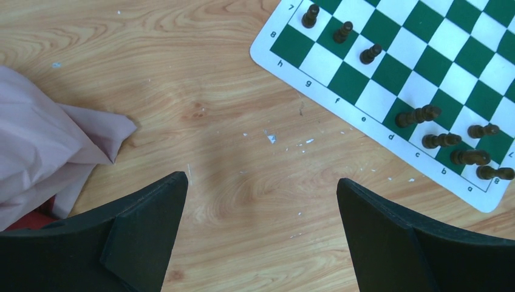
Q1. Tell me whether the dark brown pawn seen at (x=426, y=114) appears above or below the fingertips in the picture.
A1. above

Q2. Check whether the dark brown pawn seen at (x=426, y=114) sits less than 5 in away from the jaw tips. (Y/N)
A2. N

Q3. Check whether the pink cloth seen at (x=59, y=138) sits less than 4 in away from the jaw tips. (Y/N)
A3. N

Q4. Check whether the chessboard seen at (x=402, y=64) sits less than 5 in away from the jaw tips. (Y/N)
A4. N

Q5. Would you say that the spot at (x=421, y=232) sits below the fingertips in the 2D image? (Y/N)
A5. Y

